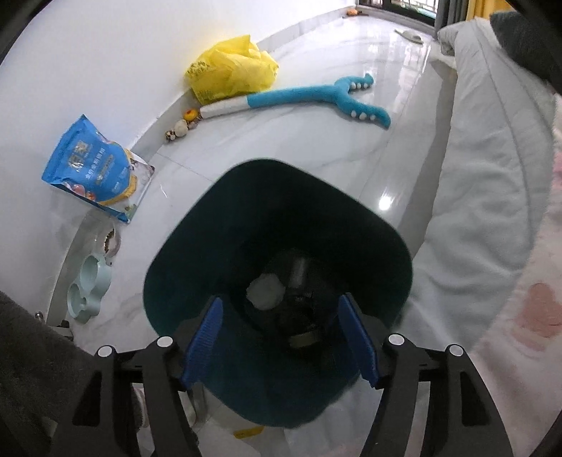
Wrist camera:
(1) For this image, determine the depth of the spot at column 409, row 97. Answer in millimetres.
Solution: 609 millimetres.
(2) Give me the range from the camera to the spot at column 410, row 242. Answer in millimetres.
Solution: 437 millimetres.
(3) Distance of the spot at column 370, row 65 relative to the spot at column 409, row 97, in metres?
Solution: 0.264 metres.
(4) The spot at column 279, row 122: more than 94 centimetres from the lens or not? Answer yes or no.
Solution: No.
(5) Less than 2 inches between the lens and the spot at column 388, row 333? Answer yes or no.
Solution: No.
